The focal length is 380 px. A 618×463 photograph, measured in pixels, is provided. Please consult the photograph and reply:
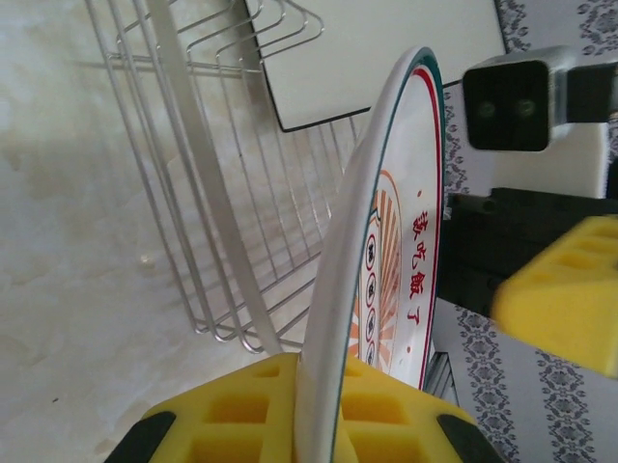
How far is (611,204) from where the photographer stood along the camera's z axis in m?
0.152

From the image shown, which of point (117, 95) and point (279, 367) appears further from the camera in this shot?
point (117, 95)

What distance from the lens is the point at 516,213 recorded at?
184 mm

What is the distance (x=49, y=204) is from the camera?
0.224 m

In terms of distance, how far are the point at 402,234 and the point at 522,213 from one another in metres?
0.062

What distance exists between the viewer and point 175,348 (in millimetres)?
281

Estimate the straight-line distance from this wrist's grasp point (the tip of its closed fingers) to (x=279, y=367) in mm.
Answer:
14

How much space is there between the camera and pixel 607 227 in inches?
5.27

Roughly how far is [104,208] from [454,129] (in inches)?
24.52

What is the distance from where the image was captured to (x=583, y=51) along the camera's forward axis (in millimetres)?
571

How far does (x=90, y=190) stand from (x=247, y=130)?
175mm

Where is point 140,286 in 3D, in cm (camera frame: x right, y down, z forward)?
(-11.3, 3.7, 26.4)

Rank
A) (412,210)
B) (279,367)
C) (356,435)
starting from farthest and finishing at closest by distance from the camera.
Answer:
(412,210), (279,367), (356,435)

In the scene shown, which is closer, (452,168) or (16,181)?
(16,181)

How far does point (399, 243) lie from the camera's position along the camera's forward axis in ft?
0.562

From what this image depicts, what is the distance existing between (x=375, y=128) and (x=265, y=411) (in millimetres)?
59

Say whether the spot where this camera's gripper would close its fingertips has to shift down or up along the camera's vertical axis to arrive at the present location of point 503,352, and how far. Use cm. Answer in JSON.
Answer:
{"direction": "down", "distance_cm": 20.2}

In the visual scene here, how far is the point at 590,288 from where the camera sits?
0.107m

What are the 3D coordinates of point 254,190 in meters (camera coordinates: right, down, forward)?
(-0.048, -0.044, 0.376)

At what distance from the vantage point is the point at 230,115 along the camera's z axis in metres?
0.361

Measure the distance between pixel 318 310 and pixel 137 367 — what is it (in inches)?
9.21

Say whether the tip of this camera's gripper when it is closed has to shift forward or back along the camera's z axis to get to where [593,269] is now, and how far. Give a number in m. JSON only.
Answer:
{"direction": "forward", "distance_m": 0.020}

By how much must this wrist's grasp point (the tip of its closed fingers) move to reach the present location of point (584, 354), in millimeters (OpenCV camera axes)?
(83, 2, 18)

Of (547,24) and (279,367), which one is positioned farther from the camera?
(547,24)

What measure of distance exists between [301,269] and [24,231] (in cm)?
26.7

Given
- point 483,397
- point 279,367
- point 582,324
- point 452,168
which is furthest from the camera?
point 483,397

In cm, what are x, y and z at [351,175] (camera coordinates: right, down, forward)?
(0.9, -1.1, 7.3)
